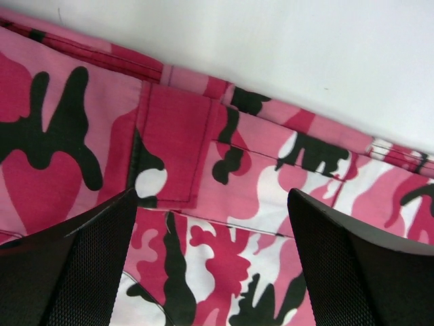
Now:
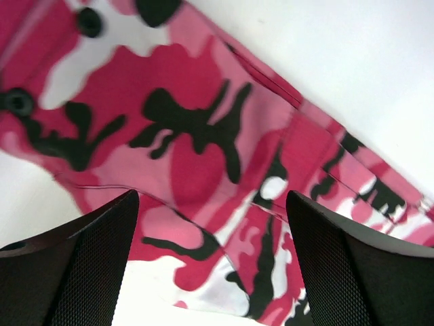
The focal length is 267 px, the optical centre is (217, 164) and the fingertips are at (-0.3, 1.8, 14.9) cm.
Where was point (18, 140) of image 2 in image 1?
out of view
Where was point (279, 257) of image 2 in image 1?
[189, 256]
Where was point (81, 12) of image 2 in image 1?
out of view
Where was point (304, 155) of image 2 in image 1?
[178, 134]
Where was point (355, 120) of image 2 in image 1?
[254, 70]
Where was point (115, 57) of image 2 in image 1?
out of view
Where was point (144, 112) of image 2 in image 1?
out of view
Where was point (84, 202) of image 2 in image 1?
out of view
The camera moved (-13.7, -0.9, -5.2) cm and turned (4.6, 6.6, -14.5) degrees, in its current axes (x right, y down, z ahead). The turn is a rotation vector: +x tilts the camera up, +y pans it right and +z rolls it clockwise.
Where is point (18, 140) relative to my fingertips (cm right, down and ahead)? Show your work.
Same point in image 1: out of view, so can't triangulate
Depth by eye ≈ 17.5 cm
Right of the camera ≈ -13.2 cm
Down from the camera ≈ -1.6 cm
Offset = (right, down, depth) − fingertips = (-13.2, -1.6, 17.5) − (-0.3, 1.8, 14.9) = (-12.9, -3.4, 2.6) cm
If I closed now, would that point be between the fingertips? no
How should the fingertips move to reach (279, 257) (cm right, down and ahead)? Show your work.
Same point in image 1: (189, 256)
Lens distortion: small
Without the rotation = (189, 256) rotated by (-4.6, -6.6, 14.5) degrees = (130, 268)
Parallax in x = 130 − 279 = -149 px
Pixels from centre = 130 − 217 = -87 px
Depth = (focal length × move right − pixels from centre × move ahead) / parallax = (267 × (-13.7) − (-87) × (-5.2)) / (-149) = (-3657.9 − 452.4) / (-149) = -4110.3 / (-149) = 27.6 cm
Right of the camera = (x − centre x) × depth / focal length = (279 − 217) × 27.6 / 267 = 6.4 cm
Down from the camera = (y − centre y) × depth / focal length = (257 − 164) × 27.6 / 267 = 9.6 cm
Offset = (right, down, depth) − fingertips = (6.4, 9.6, 27.6) − (-0.3, 1.8, 14.9) = (6.7, 7.8, 12.7) cm
If I closed now, would that point be between the fingertips? no
